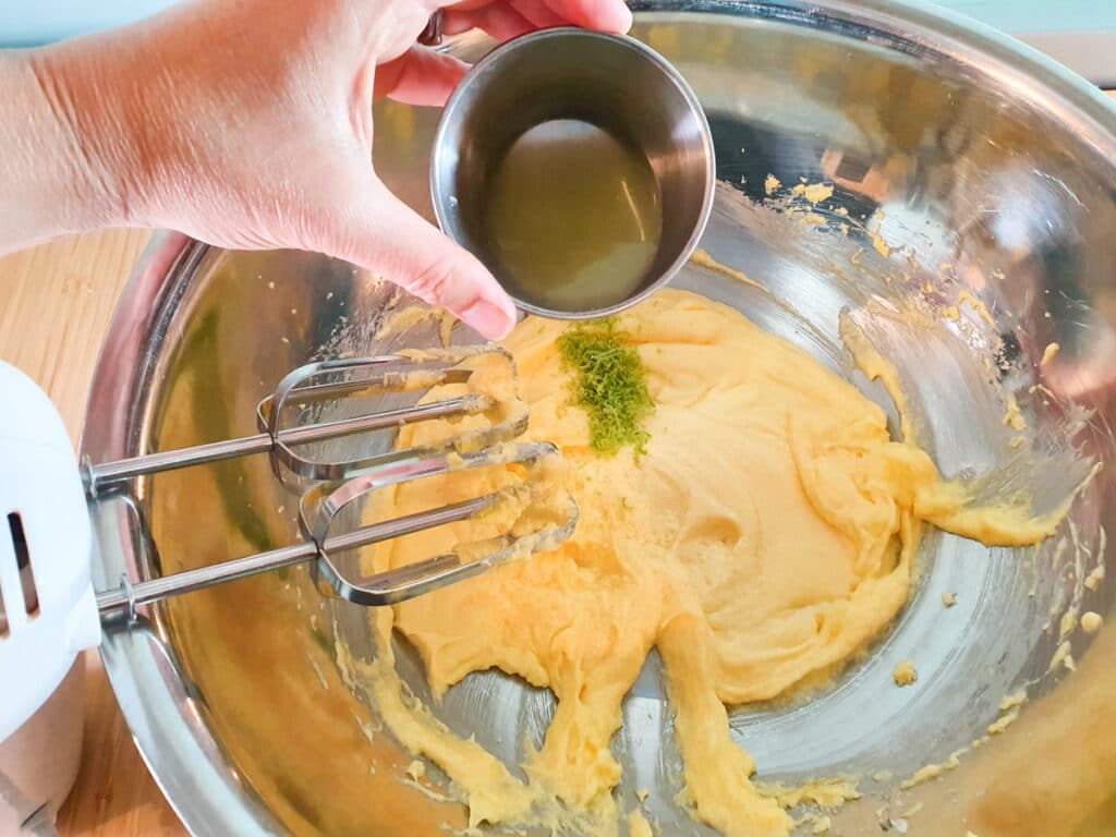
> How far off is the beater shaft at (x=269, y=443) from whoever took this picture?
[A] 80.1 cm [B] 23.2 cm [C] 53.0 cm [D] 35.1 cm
[D]
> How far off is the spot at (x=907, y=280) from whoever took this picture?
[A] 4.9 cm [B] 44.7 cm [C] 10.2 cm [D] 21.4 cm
[B]
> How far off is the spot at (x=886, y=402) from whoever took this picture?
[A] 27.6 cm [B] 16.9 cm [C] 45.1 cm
[C]
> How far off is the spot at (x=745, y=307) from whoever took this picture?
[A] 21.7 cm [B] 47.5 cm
[B]
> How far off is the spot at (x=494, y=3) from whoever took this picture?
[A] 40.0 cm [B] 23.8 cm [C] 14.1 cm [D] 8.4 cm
[A]
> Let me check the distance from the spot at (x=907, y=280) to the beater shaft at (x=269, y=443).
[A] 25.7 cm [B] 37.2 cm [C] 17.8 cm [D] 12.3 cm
[A]
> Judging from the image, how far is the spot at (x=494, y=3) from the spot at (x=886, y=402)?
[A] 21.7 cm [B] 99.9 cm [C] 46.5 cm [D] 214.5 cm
[A]
